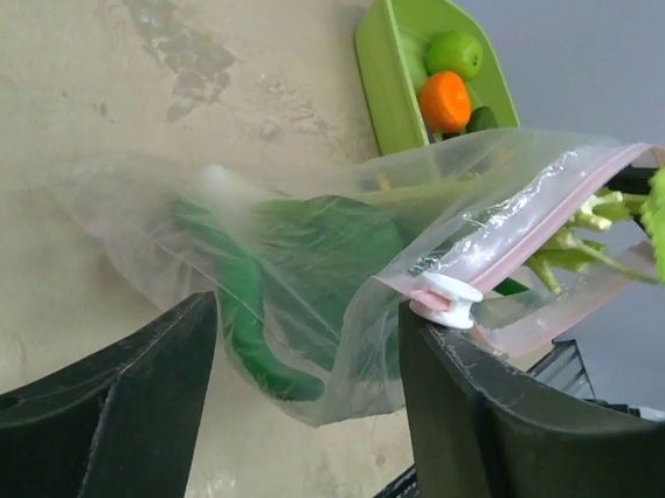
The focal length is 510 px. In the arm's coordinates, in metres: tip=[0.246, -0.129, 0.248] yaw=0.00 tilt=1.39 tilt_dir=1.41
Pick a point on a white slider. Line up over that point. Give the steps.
White slider: pixel (447, 286)
Spot straight below the gripper: (57, 394)
Offset right in the image ≈ 0.014 m
Offset up in the image ≈ -0.003 m
Image right, in the arm's axes = (cos(yaw), sin(yaw)) = (cos(0.00), sin(0.00)) = (1.000, 0.000)
Image up, in the arm's axes = (-sin(yaw), cos(yaw)) = (0.000, 1.000)
Move = offset right × image right + offset up × image up = 0.014 × (1.000, 0.000) + (-0.003) × (0.000, 1.000) = (0.014, -0.003) m
Goal = tip + move = (0.246, -0.129) + (0.014, -0.003) = (0.260, -0.132) m
Length of the move = √(0.014² + (-0.003)²) = 0.014 m
Lined up to begin with (within 0.02 m)? 0.014 < 0.02, so yes
